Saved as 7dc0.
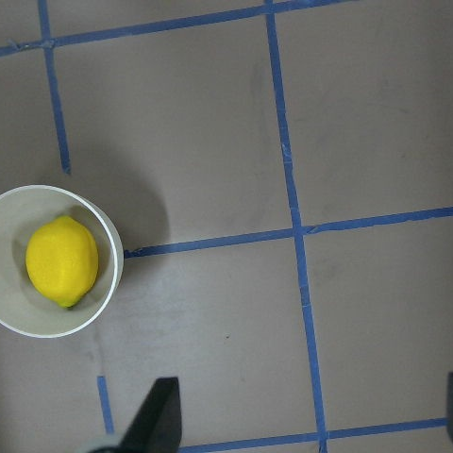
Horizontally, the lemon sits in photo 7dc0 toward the left.
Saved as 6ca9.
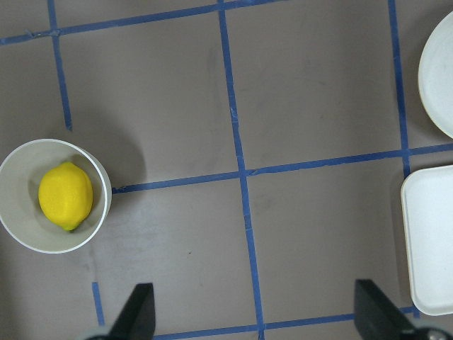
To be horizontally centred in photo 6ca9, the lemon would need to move right.
